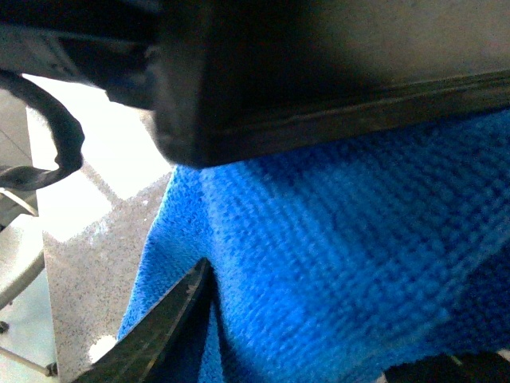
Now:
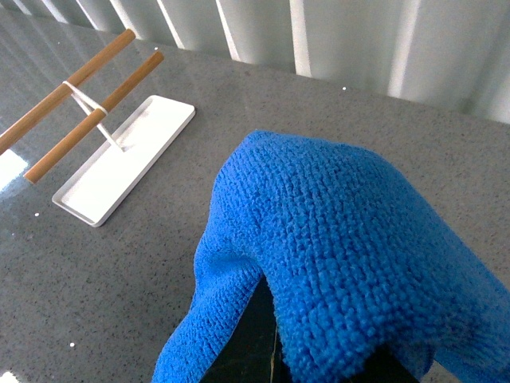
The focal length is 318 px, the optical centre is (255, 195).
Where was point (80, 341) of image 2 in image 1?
hidden
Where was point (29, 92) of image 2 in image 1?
hidden
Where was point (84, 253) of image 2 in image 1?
hidden
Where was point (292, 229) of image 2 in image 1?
moved
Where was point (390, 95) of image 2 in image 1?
out of view
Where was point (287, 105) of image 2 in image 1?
hidden
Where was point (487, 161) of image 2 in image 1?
out of view
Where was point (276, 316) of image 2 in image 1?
on the gripper
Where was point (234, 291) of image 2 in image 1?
moved
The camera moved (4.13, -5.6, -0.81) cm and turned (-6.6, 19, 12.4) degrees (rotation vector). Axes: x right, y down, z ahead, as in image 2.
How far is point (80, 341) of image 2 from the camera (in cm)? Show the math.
Match in image 1: hidden, so can't triangulate
Estimated depth ≈ 35.7 cm
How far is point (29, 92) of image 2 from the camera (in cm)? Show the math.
Match in image 1: hidden, so can't triangulate
Estimated depth ≈ 70.6 cm
